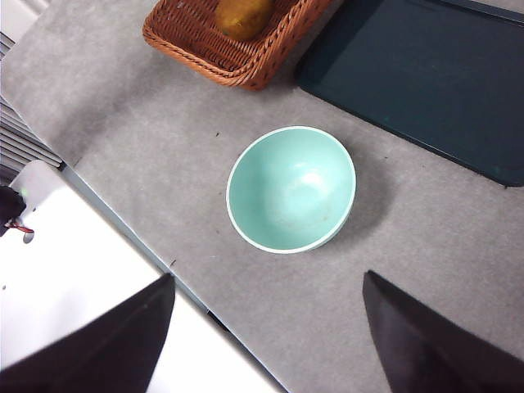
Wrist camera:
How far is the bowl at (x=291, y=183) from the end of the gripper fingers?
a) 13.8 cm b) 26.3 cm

b

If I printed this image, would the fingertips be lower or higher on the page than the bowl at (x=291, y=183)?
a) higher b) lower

b

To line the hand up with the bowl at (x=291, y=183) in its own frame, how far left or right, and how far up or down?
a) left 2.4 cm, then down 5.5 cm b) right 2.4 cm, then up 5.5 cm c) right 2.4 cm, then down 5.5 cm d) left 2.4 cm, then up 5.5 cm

c

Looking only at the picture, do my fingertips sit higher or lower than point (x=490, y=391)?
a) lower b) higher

b

